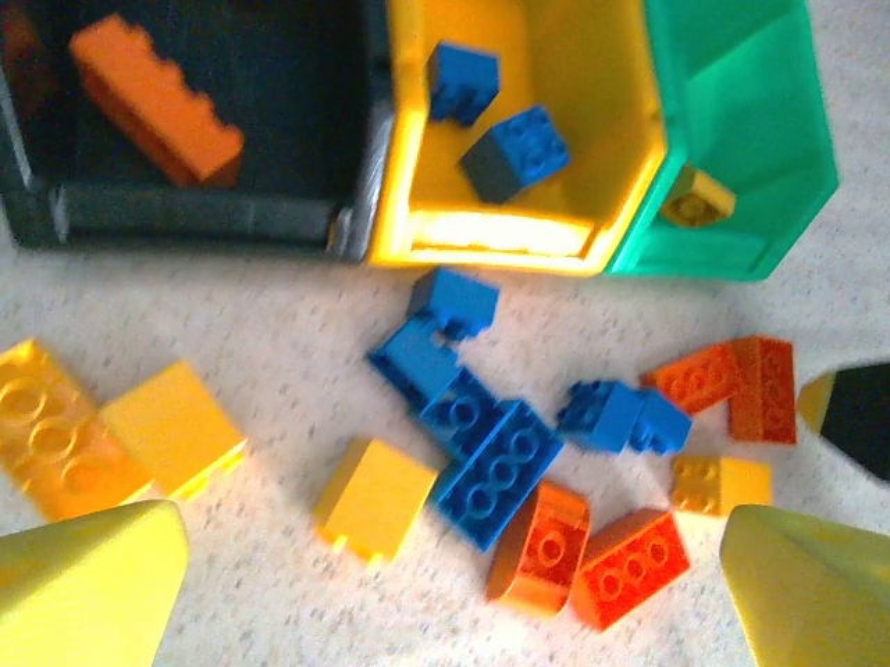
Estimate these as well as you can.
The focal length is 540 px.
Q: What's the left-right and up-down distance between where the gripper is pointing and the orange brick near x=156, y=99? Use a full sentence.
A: In the plane perpendicular to the gripper's axis, the tool must move to align with the orange brick near x=156, y=99 by 11.0cm to the left and 6.0cm up.
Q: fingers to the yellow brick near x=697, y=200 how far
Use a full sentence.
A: Measured at the fingertips, my distance to the yellow brick near x=697, y=200 is 28.6cm.
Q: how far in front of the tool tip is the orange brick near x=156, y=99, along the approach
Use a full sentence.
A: Ignoring sideways offset, the orange brick near x=156, y=99 is ahead of the fingertips along the gripper's axis by 14.5cm.
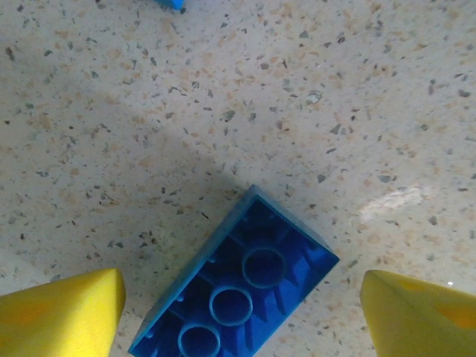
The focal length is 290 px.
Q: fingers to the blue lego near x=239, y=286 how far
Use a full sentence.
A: Measured at the fingertips, my distance to the blue lego near x=239, y=286 is 0.5cm.
